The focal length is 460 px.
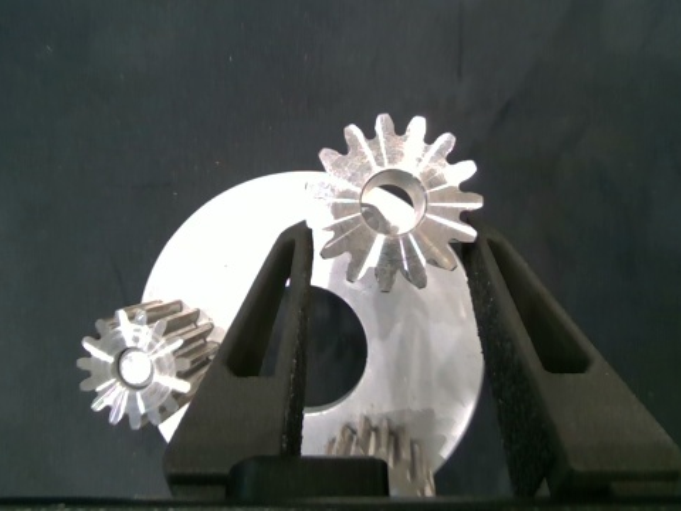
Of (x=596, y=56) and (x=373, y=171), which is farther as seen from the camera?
(x=596, y=56)

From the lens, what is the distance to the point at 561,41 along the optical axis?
0.556ft

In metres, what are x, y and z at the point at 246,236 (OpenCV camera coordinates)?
(-0.037, -0.007, 0.181)

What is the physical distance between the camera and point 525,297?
95 mm

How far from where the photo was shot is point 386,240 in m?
0.105

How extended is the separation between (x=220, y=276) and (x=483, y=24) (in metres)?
0.139

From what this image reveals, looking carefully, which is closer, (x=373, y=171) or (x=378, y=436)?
(x=373, y=171)

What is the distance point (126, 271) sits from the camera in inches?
7.61

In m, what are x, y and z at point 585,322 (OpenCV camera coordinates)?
(0.091, 0.025, 0.170)

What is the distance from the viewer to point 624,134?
167 millimetres

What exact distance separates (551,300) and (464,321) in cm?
8.1

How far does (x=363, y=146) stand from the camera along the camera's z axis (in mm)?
104

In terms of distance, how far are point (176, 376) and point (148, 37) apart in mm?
137

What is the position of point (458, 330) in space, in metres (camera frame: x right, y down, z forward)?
(0.044, 0.027, 0.170)

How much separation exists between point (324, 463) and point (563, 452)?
0.112 ft

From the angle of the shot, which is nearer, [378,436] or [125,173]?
[378,436]

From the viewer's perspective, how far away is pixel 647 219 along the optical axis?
167mm

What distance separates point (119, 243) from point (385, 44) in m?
0.135

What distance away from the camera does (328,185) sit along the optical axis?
10.4 centimetres

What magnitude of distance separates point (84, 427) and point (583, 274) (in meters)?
0.214

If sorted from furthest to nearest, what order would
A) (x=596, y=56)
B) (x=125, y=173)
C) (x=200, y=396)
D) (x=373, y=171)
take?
(x=125, y=173), (x=596, y=56), (x=373, y=171), (x=200, y=396)

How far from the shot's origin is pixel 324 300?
0.597ft

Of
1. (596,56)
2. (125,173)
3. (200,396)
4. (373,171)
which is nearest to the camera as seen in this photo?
(200,396)
